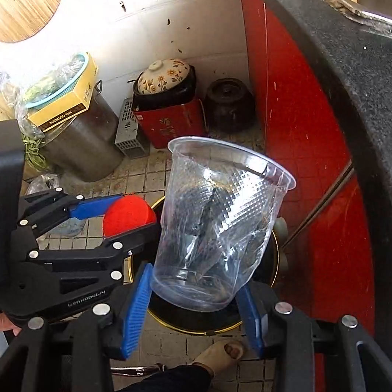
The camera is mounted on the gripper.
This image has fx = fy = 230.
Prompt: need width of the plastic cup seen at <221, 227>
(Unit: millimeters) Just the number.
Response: 52

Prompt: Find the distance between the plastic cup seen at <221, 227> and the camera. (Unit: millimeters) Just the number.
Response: 94

